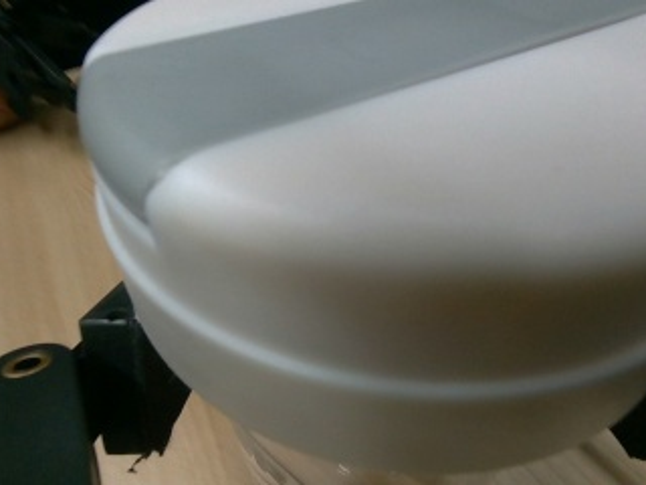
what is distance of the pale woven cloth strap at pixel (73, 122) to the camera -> not in frame
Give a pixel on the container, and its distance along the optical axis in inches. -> (428, 233), 1.6 inches
